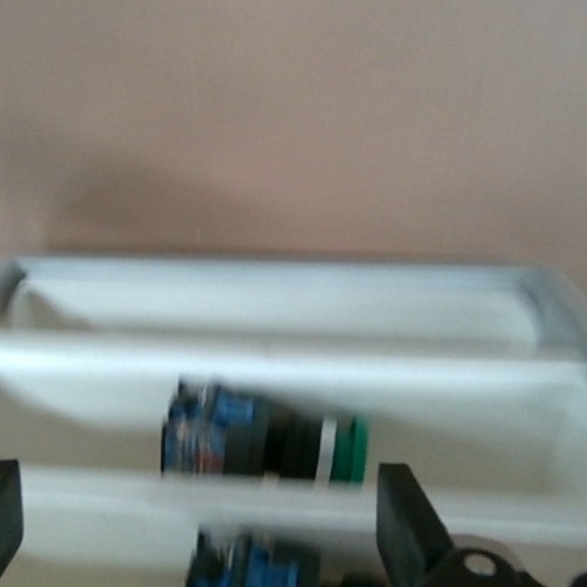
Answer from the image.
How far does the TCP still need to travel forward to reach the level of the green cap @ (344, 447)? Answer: Close to 56 millimeters.
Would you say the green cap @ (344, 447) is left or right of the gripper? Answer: For the green cap @ (344, 447), it's right.
